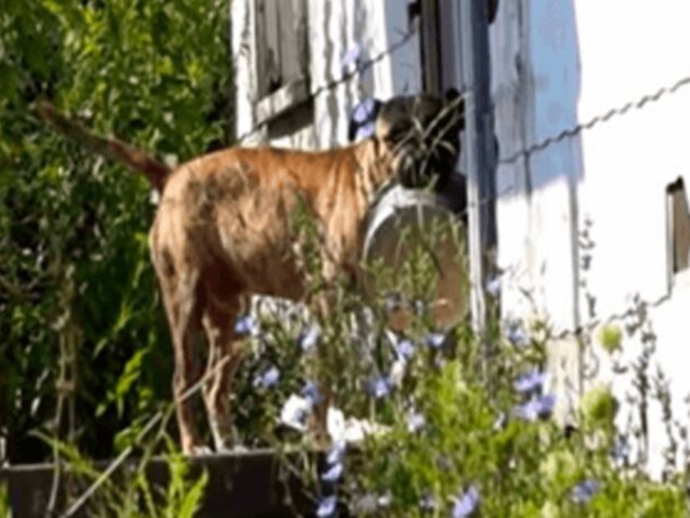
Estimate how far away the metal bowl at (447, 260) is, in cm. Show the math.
Opposite edges: (409, 188), (439, 328)
Real span ~ 37.6 cm
Span in pixels = sqrt((439 - 409)**2 + (328 - 188)**2) = 143 px
Focal length ~ 6340 px
Distance = focal length * real span / span in pixels = 6340 * 37.6 / 143 = 1667.0 cm
